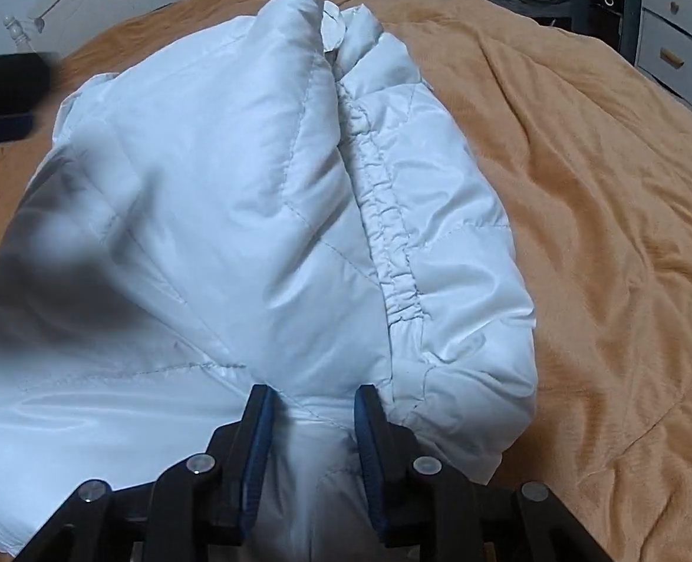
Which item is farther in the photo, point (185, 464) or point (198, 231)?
point (198, 231)

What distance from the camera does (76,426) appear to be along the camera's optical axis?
10.5 centimetres

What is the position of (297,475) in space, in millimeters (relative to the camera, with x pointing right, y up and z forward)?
(-14, -59, 101)

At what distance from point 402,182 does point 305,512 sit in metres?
0.122

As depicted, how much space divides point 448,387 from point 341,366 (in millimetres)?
36

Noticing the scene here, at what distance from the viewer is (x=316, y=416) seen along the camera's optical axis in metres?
0.117

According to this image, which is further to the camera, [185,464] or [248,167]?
[248,167]

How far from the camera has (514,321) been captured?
11.8 centimetres

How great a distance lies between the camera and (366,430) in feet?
0.311

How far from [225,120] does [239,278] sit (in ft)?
0.199

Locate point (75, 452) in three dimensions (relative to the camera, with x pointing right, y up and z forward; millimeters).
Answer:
(-101, -64, 100)

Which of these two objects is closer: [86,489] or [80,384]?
[86,489]

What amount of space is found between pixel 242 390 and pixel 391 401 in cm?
5.3

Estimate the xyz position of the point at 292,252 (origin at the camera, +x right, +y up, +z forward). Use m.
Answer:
(-0.016, 0.009, 0.113)

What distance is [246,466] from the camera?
0.250 ft

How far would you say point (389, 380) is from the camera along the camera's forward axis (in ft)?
0.392

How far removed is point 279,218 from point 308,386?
5.5cm

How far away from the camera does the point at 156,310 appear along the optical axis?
129mm

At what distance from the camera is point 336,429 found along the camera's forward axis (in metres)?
0.114

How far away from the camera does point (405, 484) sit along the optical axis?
0.074 meters

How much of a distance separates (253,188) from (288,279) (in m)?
0.032
